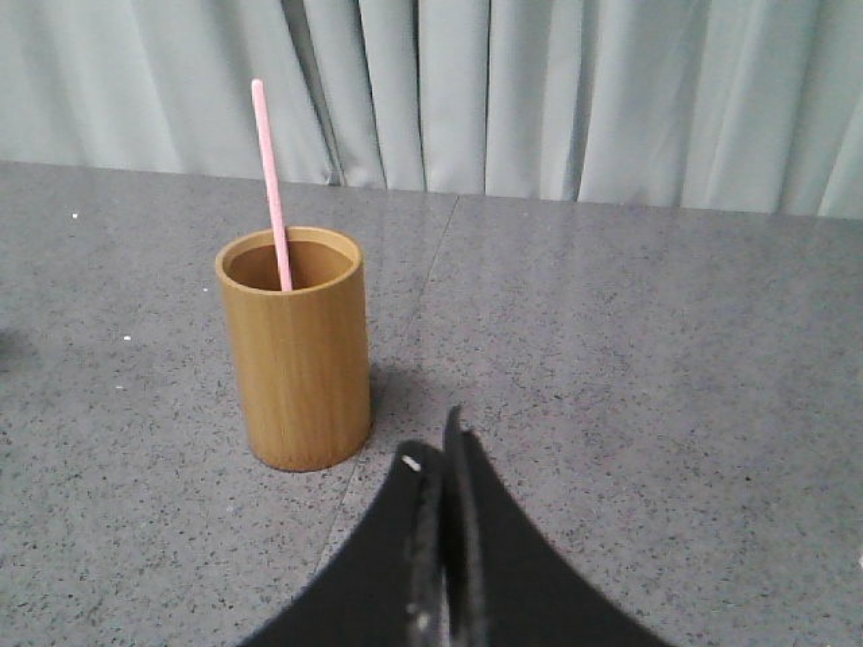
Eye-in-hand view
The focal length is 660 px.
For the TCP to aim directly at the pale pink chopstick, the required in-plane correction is 4 inches to the left and 2 inches up.
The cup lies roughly 10 inches from the fingertips.
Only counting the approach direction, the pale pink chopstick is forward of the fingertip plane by 11 inches.
